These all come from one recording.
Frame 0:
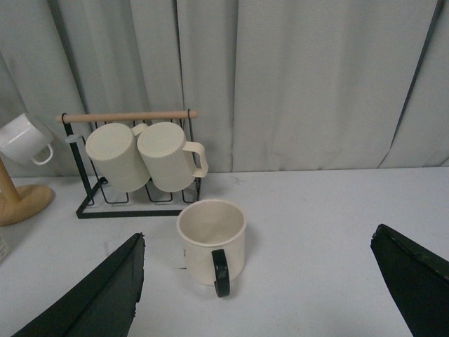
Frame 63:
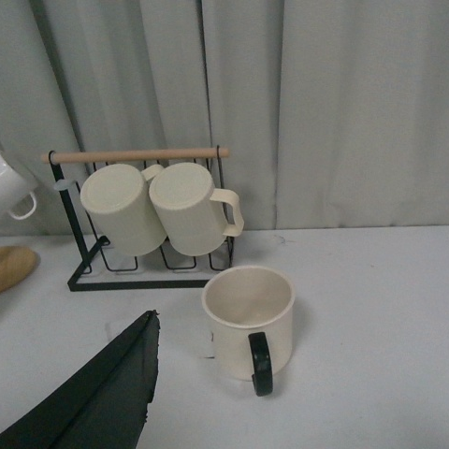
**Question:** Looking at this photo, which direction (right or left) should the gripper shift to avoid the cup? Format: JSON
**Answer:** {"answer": "right"}

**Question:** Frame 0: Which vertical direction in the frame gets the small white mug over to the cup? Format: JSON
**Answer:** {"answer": "down"}

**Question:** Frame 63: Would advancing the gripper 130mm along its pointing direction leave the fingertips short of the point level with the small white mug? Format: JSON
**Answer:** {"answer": true}

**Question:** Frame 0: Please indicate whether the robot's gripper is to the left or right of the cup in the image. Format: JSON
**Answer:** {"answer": "right"}

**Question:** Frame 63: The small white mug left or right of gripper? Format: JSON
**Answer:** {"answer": "left"}

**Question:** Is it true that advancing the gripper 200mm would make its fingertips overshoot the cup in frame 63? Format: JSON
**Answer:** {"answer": false}

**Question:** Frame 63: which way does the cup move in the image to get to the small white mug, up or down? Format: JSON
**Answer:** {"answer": "up"}

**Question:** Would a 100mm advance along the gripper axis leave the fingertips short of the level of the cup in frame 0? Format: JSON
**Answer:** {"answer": true}

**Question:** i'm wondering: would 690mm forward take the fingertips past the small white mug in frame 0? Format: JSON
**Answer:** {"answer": true}

